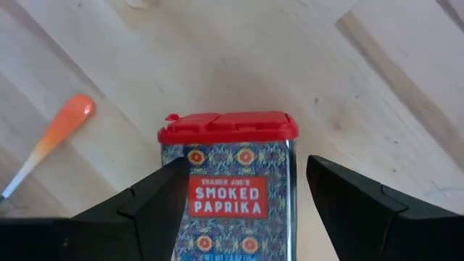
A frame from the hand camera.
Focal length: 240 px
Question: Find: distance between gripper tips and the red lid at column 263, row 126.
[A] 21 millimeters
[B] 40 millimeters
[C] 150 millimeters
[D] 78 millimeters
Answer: [A]

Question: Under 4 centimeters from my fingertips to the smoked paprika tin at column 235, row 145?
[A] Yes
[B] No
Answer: [A]

